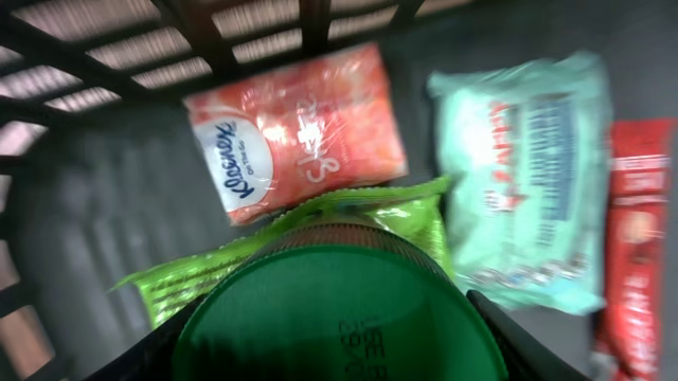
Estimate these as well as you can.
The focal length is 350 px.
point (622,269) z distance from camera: 6.8 inches.
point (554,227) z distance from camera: 5.7 inches.
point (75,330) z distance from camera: 6.3 inches.
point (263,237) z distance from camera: 6.1 inches.
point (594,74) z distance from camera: 5.7 inches.
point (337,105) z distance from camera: 5.7 inches.
